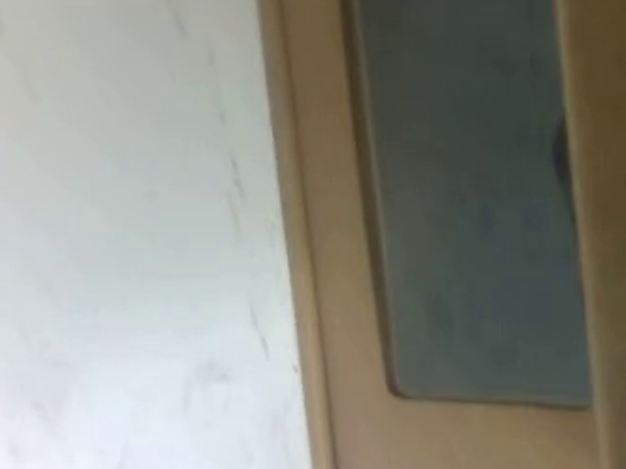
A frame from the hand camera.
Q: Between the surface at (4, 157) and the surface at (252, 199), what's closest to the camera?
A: The surface at (4, 157)
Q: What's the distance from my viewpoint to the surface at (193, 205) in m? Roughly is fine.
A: 0.38 meters
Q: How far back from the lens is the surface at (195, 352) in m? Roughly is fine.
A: 0.38 meters
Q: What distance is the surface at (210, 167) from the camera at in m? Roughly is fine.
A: 0.39 meters
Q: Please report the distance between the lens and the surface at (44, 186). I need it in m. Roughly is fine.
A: 0.32 meters
